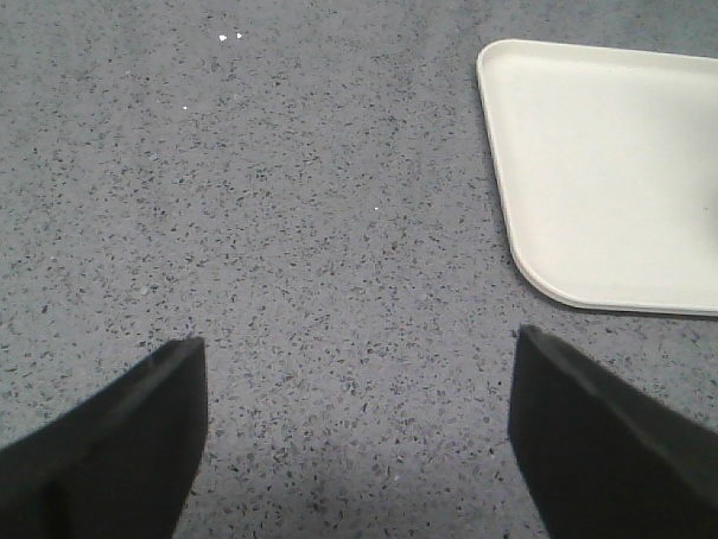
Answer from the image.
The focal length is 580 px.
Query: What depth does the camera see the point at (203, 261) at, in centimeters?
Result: The depth is 29.1 centimeters.
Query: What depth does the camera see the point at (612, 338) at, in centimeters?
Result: The depth is 29.5 centimeters.
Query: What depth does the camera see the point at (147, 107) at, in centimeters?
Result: The depth is 34.6 centimeters.
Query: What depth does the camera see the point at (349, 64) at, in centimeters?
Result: The depth is 39.1 centimeters.
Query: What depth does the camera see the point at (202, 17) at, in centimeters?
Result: The depth is 40.1 centimeters.
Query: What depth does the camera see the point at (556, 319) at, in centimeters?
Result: The depth is 29.7 centimeters.
